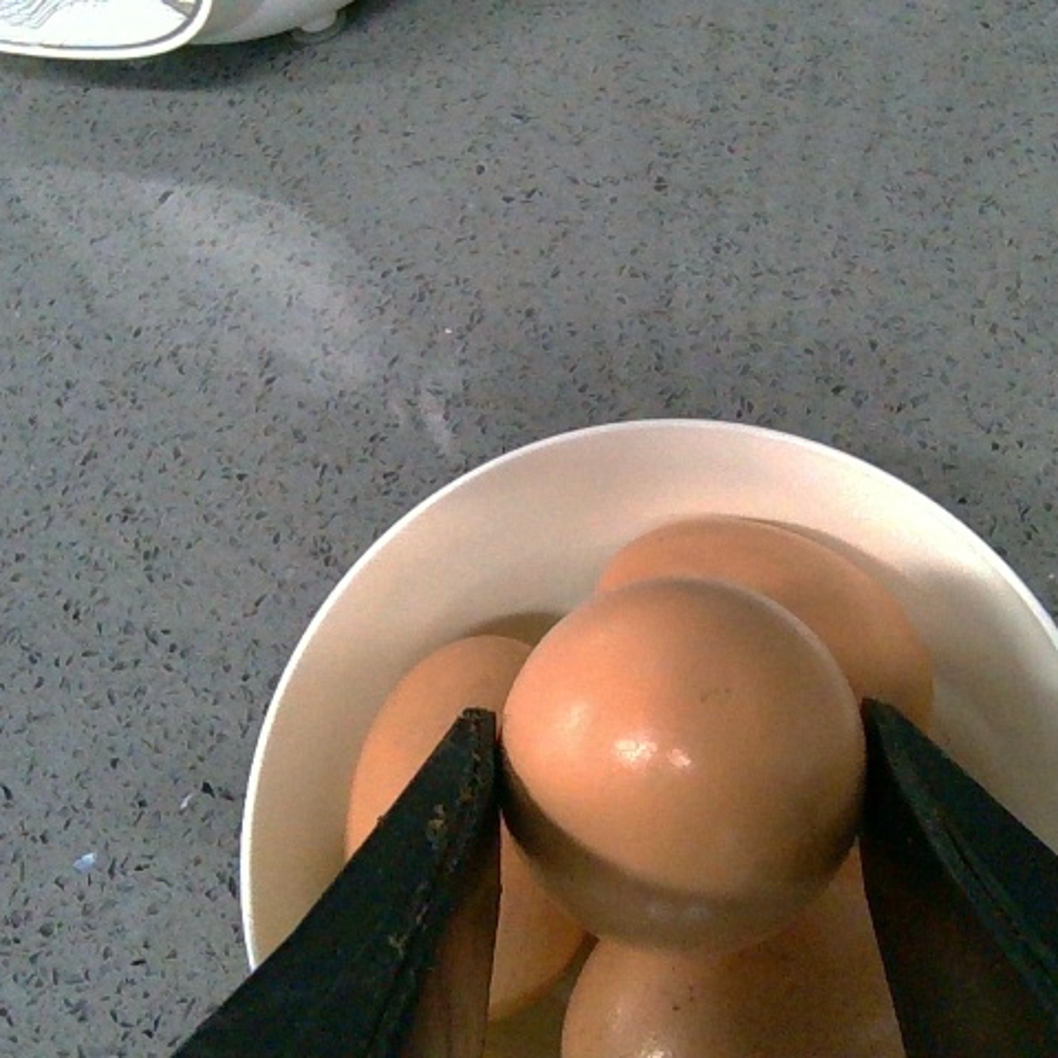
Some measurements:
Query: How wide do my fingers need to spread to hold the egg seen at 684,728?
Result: 3.6cm wide.
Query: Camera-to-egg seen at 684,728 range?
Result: Roughly 8.3cm from the viewpoint.
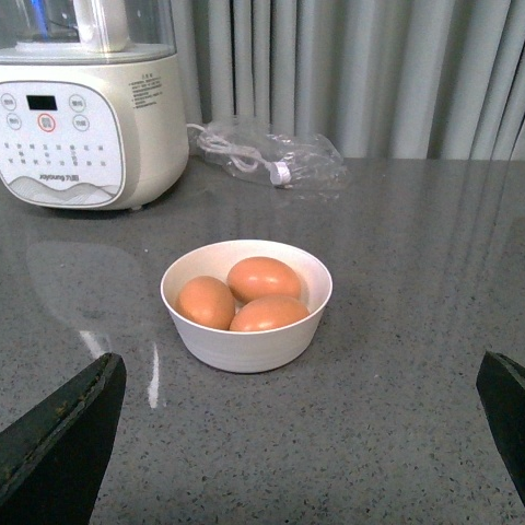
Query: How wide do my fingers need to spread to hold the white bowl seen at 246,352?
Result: 11.0cm wide.
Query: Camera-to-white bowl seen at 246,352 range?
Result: Roughly 27.0cm from the viewpoint.
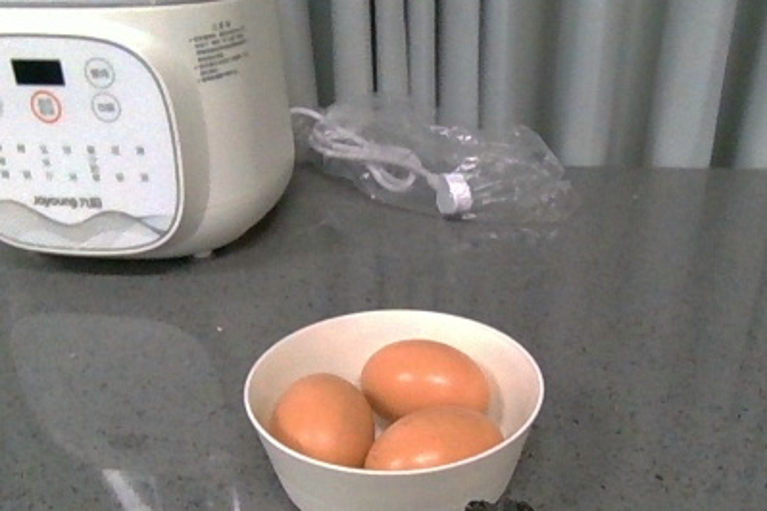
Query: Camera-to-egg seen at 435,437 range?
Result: Roughly 28.2cm from the viewpoint.
